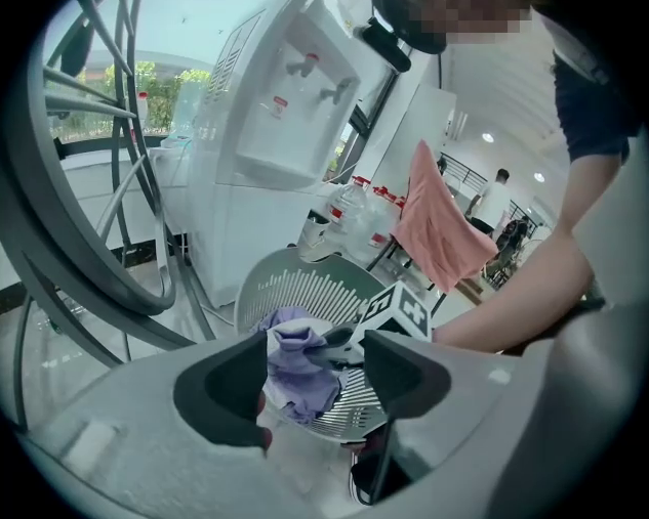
Can you see the pink cloth? Answer yes or no.
yes
